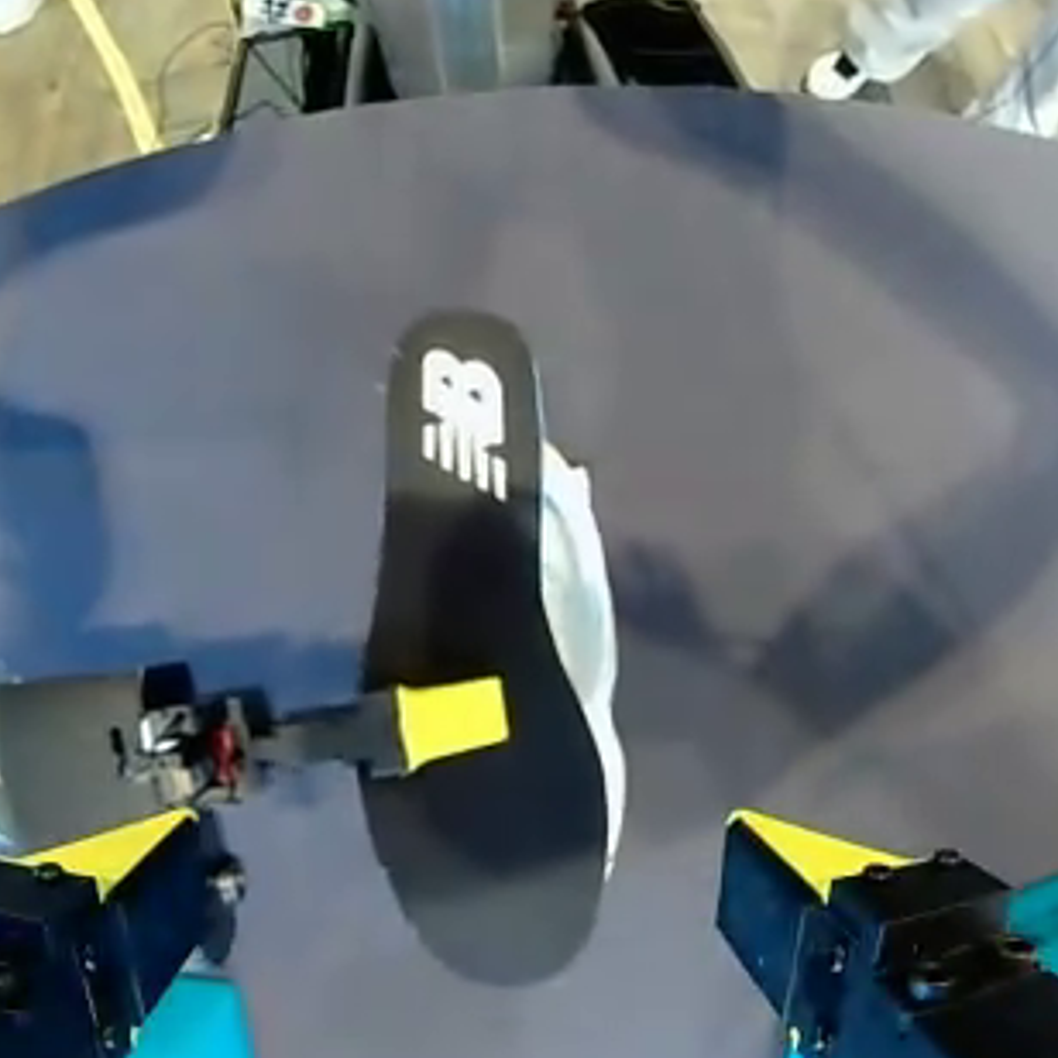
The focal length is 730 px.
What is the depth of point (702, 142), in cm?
45.6
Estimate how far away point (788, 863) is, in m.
0.08
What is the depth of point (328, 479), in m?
0.46
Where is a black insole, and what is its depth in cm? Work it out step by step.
Pixel: (492, 833)
Edge pixels: (364, 668), (550, 637)
Span in the image = sqrt((550 - 364)**2 + (668 - 637)**2) = 189 px
Actual span ~ 6.6 cm
Depth = focal length * actual span / span in the image = 730 * 6.6 / 189 = 25.5 cm
